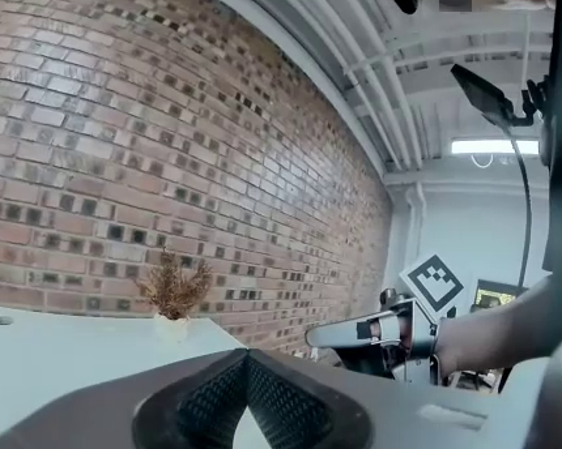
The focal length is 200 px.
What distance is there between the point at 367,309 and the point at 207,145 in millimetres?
2682

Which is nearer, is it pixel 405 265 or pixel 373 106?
pixel 373 106

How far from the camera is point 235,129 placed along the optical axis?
85.1 centimetres

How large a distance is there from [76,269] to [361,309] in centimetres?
259.7

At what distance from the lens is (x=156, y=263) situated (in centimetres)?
58.2

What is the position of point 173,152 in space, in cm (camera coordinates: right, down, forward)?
(-37.5, -27.5, 63.8)

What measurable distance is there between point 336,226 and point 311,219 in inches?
14.57

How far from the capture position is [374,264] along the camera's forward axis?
2.46 m

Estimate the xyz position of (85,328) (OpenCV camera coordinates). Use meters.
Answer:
(-0.535, 0.273, 0.331)

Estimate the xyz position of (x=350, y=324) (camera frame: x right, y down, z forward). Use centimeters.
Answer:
(8.0, 10.6, 19.8)

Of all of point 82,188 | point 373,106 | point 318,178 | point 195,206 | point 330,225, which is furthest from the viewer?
point 373,106

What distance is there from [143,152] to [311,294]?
4.166 feet

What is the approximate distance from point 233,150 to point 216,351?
78.9 centimetres

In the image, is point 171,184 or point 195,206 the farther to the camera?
point 195,206

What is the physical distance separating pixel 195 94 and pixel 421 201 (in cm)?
297.3

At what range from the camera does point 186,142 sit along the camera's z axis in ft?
2.22

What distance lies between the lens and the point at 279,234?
1.06 m

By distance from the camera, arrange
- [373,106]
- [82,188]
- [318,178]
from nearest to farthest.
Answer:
[82,188], [318,178], [373,106]

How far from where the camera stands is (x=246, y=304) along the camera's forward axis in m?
0.89

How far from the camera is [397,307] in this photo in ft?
0.64

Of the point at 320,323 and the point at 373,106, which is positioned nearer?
the point at 320,323

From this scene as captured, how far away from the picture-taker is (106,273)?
0.45m

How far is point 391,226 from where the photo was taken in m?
3.15
